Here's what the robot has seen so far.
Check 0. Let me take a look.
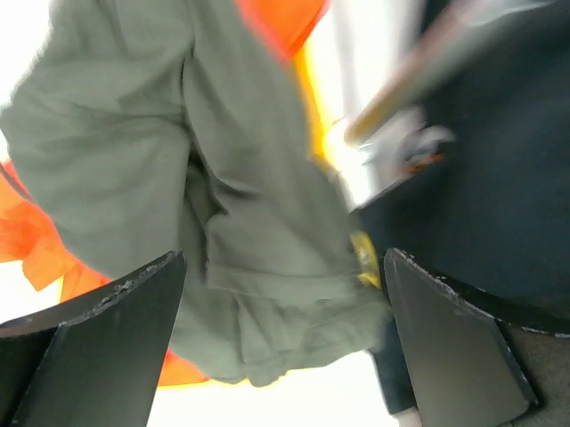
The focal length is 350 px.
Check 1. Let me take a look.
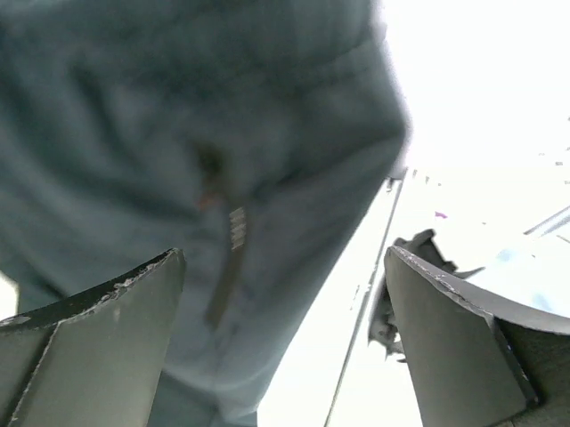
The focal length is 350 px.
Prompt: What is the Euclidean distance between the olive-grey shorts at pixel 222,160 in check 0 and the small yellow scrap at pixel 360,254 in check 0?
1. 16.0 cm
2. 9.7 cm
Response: 1. 16.0 cm

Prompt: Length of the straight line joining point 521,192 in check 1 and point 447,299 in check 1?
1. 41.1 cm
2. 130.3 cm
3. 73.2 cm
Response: 3. 73.2 cm

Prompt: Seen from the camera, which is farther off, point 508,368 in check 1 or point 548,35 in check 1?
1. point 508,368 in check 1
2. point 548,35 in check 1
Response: 2. point 548,35 in check 1

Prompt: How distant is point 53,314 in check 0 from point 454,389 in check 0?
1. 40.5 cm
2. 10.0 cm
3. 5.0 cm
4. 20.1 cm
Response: 2. 10.0 cm

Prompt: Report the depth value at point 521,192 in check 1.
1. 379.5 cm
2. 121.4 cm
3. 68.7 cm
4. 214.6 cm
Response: 3. 68.7 cm

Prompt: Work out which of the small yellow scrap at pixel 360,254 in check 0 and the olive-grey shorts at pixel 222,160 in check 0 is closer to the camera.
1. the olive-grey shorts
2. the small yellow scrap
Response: 1. the olive-grey shorts

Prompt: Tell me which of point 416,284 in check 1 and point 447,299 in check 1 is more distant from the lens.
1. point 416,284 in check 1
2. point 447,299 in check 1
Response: 1. point 416,284 in check 1

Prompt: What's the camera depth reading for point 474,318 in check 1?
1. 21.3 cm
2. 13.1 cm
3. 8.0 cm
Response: 3. 8.0 cm

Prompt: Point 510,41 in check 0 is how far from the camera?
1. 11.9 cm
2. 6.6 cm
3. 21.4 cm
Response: 3. 21.4 cm

